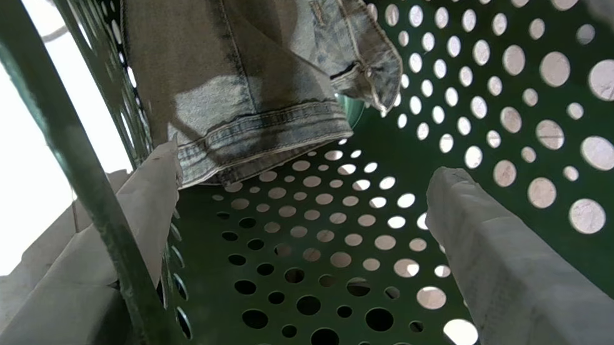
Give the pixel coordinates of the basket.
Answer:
(307, 287)

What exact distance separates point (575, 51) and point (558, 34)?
0.035 feet

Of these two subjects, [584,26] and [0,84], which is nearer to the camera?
[584,26]

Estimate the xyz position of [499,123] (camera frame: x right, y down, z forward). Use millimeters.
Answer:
(100, -25, 225)

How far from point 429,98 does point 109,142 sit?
26.9 centimetres

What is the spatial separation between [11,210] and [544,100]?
406 millimetres

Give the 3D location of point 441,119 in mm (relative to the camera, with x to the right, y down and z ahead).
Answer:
(80, -32, 258)

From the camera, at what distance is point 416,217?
276 millimetres

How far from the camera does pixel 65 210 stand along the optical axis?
35.9cm

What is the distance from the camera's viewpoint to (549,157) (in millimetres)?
207

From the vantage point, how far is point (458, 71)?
240mm

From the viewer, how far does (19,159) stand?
1.080 feet

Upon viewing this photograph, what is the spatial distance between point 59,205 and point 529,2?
37.7 centimetres

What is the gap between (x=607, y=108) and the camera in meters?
0.177

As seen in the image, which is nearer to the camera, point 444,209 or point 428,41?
point 444,209

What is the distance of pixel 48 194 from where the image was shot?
0.349 m

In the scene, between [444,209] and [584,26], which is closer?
[444,209]

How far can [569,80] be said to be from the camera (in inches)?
7.41
